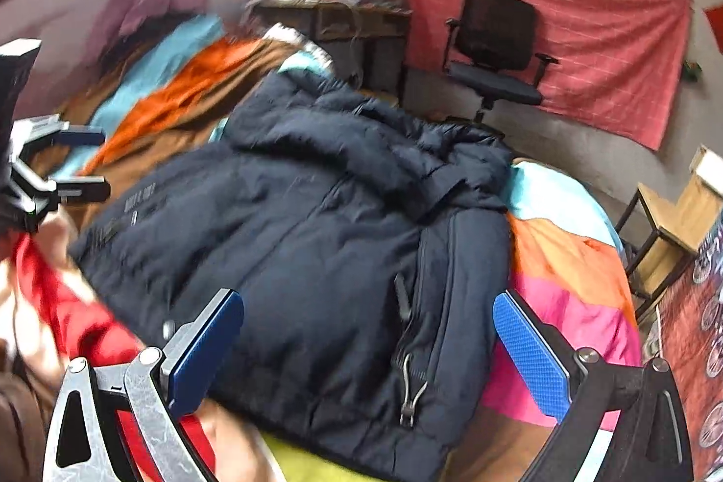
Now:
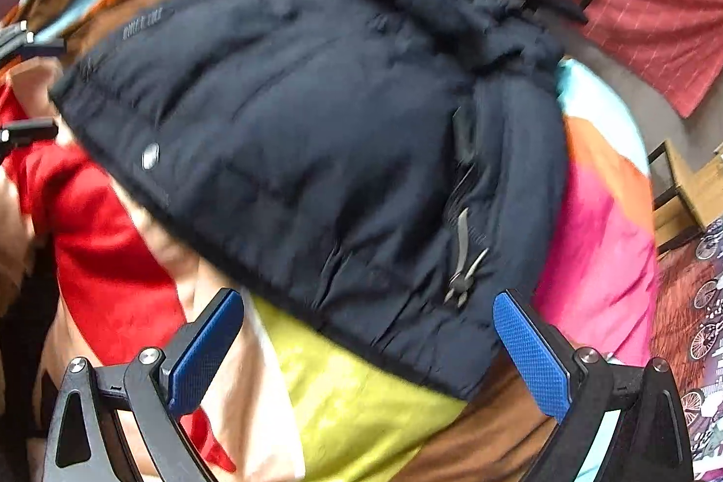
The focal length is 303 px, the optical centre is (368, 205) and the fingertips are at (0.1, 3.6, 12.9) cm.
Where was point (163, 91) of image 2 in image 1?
[170, 275]
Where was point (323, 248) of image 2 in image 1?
[303, 399]
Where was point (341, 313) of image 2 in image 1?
[323, 439]
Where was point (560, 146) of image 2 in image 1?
[500, 272]
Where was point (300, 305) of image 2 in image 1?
[294, 435]
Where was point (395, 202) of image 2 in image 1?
[349, 362]
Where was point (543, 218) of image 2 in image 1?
[478, 348]
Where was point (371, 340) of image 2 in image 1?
[348, 455]
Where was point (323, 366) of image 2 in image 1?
[317, 476]
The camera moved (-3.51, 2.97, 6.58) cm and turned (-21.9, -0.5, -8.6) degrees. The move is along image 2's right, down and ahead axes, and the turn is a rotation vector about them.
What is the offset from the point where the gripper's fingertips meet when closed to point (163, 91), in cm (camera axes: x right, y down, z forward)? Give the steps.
Match in image 1: (170, 275)
Lens distortion: too large to triangulate
Depth by eye: about 16.0 cm
Right of the camera: about -14.0 cm
Down from the camera: about -7.8 cm
Offset = (right, down, depth) - fingertips = (-14.0, -7.8, 16.0) - (0.1, 3.6, 12.9) = (-14.1, -11.4, 3.1) cm
Between the fingers? no
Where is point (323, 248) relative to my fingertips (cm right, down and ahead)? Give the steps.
Match in image 1: (303, 399)
Lens distortion: too large to triangulate
Depth by eye: about 13.8 cm
Right of the camera = (x - centre x) * depth / focal length = (323 - 368) * 13.8 / 303 = -2.0 cm
Down from the camera = (y - centre y) * depth / focal length = (248 - 205) * 13.8 / 303 = 2.0 cm
Offset = (right, down, depth) - fingertips = (-2.0, 2.0, 13.8) - (0.1, 3.6, 12.9) = (-2.1, -1.6, 0.9) cm
Between the fingers? maybe
